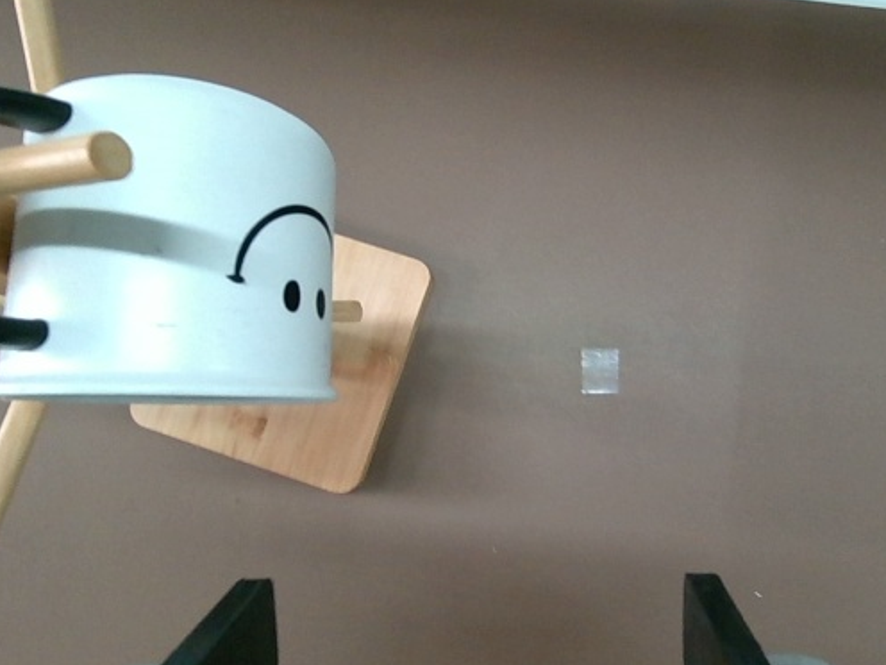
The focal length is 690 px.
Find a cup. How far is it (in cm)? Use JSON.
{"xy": [165, 251], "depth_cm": 17.5}
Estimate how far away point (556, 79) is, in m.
0.485
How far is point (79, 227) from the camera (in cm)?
17.3
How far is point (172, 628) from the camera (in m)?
0.436
